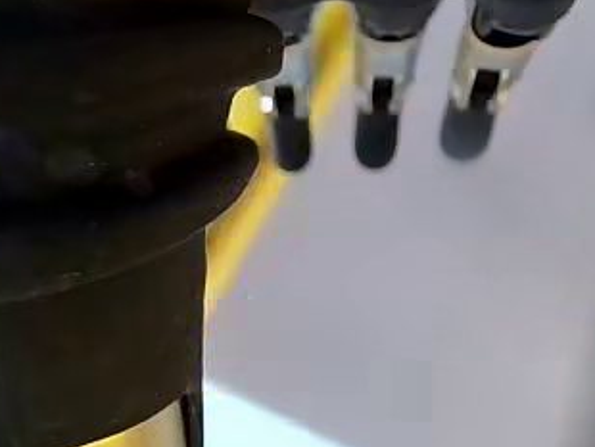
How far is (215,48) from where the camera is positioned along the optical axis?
2.36 inches

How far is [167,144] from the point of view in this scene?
0.064m

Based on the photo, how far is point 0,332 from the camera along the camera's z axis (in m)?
0.066

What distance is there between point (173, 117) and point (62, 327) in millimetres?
28

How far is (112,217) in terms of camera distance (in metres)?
0.061

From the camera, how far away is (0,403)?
7.1 centimetres

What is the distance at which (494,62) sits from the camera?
0.476 ft

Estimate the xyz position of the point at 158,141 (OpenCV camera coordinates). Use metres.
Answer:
(-0.015, -0.009, 0.063)

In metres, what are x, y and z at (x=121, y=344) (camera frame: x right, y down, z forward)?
(-0.022, 0.015, 0.073)

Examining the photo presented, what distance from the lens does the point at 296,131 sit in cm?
17.9

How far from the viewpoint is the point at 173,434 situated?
8.6 centimetres

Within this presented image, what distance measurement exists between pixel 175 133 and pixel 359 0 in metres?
0.050

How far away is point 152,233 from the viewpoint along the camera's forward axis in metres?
0.064

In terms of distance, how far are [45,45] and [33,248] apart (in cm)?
2.0

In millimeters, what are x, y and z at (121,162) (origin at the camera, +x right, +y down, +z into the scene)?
(-18, -6, 61)
